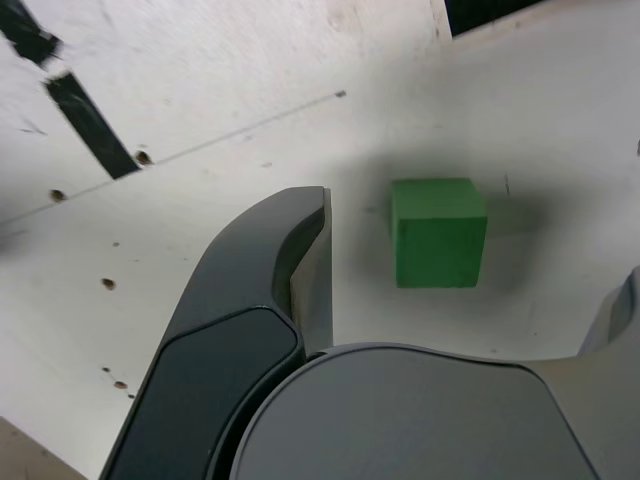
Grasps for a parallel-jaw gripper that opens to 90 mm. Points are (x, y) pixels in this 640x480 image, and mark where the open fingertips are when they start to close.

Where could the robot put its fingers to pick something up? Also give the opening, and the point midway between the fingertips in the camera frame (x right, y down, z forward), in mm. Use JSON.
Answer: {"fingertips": [[370, 222], [491, 220]], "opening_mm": 61, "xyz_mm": [59, -10, 201]}

